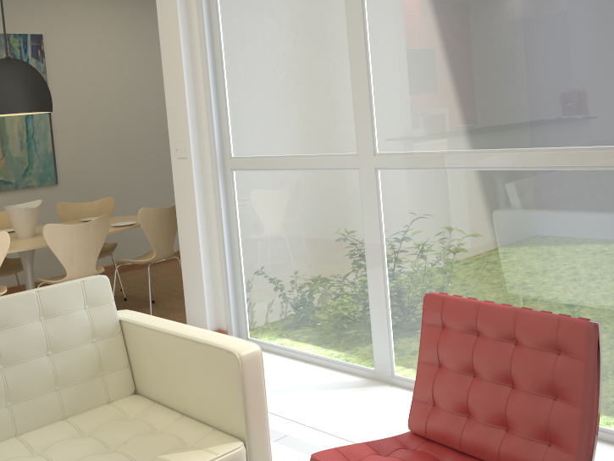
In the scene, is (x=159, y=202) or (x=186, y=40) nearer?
(x=186, y=40)

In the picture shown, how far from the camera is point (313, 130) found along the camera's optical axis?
4340 mm

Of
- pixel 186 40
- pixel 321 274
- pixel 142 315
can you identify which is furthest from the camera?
pixel 186 40

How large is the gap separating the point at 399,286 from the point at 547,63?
57.3 inches

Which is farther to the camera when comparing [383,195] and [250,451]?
[383,195]

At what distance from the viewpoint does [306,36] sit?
4253 millimetres

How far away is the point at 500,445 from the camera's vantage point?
2465mm

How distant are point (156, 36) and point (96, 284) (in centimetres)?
576

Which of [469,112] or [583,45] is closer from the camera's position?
[583,45]

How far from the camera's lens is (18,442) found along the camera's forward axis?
276 cm

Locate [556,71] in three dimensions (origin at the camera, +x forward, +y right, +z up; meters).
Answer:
(3.14, 1.08, 0.68)

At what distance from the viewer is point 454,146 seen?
3615mm

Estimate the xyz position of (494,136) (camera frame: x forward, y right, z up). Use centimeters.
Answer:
(344, 87, 43)

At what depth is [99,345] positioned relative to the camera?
308 cm

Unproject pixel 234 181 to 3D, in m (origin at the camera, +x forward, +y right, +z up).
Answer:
(4.99, -0.48, 0.32)

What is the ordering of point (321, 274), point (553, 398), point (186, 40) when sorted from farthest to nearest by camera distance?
point (186, 40) > point (321, 274) > point (553, 398)

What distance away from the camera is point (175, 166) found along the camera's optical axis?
17.0 ft

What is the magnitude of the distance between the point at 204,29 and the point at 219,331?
2046 millimetres

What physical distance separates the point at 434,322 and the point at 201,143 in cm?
275

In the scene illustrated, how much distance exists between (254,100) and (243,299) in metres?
1.35

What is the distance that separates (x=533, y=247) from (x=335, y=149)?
132 cm

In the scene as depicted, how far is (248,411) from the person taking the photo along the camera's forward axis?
8.53 ft

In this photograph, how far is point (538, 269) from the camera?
339cm
